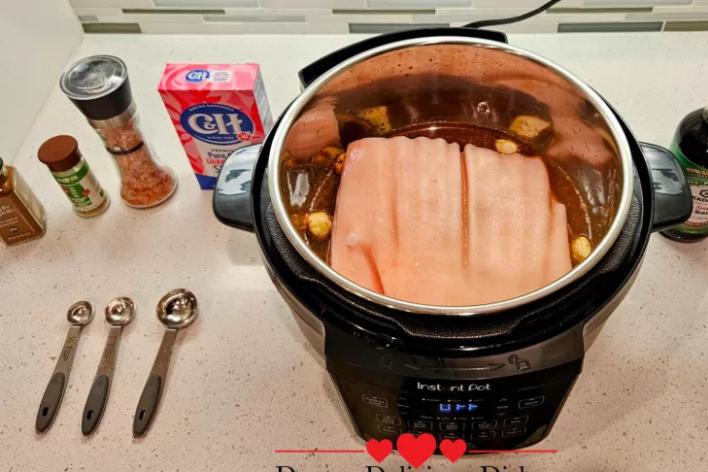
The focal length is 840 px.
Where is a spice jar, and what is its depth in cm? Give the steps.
Location: (118, 126)
Endpoints: (84, 59), (157, 204)
Size in the image = √((157 - 84)² + (204 - 59)²) = 162 px
Actual size ≈ 12.9 cm
Depth = focal length · actual size / size in the image = 840 · 12.9 / 162 = 66.9 cm
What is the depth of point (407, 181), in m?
0.624
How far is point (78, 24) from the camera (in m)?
0.880
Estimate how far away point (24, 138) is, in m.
0.784
